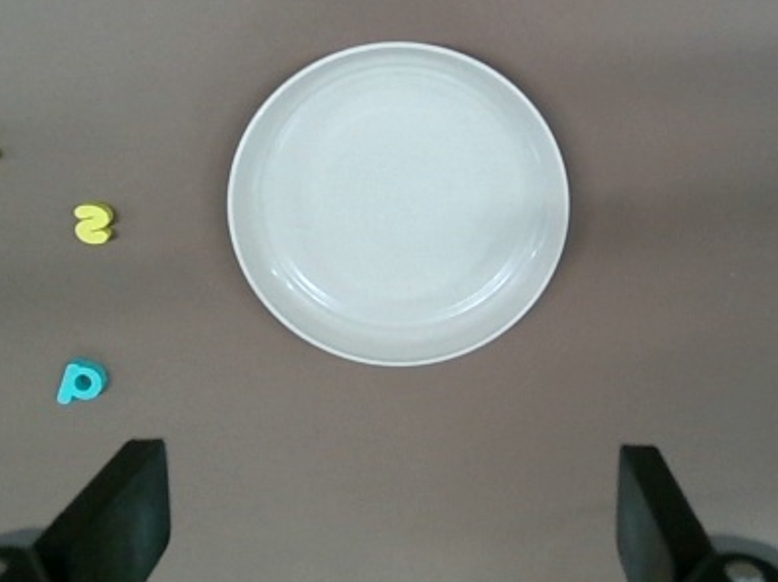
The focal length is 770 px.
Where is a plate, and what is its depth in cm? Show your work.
Position in the image: (398, 185)
Opposite edges: (281, 87), (516, 322)
Apparent size = sqrt((516 - 281)^2 + (322 - 87)^2) = 332 px
True size ≈ 19.8 cm
Depth = focal length * true size / apparent size = 770 * 19.8 / 332 = 45.9 cm
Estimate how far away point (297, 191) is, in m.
0.460
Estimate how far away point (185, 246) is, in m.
0.472
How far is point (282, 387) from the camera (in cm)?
50.1
